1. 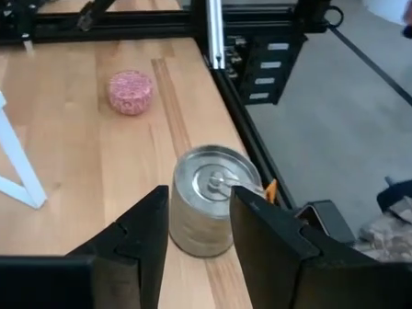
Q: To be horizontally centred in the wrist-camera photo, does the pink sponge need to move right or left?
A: Right.
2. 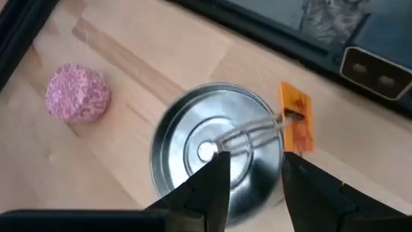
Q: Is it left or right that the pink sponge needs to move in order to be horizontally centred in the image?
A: Right.
